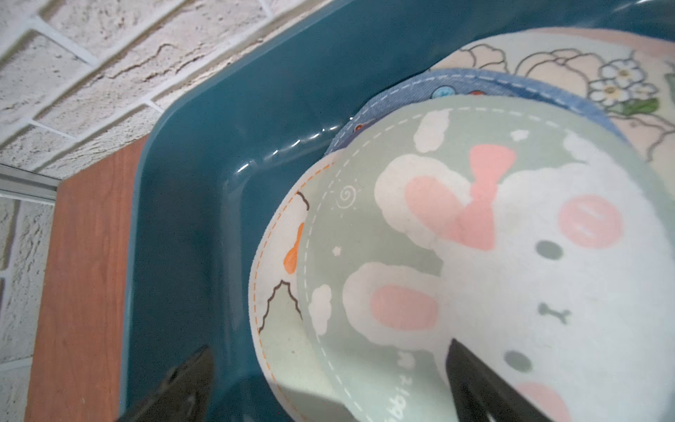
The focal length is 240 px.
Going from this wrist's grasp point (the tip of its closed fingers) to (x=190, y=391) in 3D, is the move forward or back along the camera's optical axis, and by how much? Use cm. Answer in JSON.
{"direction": "back", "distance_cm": 1.7}

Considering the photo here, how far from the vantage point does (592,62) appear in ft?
0.38

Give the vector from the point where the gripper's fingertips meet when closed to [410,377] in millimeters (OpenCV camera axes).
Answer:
(34, 17, 10)

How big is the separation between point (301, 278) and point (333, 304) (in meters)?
0.02

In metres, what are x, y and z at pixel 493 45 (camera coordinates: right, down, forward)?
(0.093, -0.092, 0.136)

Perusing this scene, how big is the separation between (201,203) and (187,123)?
6.0 centimetres

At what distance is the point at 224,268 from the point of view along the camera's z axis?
0.20m

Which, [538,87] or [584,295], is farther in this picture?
[538,87]

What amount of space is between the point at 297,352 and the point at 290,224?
2.86 inches

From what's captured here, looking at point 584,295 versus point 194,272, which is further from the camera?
point 194,272

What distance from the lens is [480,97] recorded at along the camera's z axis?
0.376 feet

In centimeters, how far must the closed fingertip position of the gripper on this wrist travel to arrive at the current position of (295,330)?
5.3

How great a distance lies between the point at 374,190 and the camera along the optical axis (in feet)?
0.42

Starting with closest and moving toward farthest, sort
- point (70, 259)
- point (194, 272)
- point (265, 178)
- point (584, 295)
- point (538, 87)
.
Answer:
point (584, 295)
point (538, 87)
point (194, 272)
point (265, 178)
point (70, 259)

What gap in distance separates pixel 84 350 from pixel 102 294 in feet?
0.20

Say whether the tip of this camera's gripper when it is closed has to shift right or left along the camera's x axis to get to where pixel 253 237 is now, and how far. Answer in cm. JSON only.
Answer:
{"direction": "left", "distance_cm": 6.8}

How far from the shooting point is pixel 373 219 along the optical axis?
4.95 inches

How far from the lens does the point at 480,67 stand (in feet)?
0.45

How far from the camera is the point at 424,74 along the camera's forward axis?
5.57 inches

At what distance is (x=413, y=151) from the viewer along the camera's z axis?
0.12 m

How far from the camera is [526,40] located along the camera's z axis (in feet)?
0.42

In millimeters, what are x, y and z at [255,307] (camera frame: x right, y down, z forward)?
(-52, 58, 160)

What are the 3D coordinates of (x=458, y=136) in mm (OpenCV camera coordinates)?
(61, -36, 115)

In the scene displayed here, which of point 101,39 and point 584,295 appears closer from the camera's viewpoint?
point 584,295

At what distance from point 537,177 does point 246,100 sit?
172 millimetres

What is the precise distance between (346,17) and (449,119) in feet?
0.24

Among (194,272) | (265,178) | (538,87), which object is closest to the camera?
(538,87)
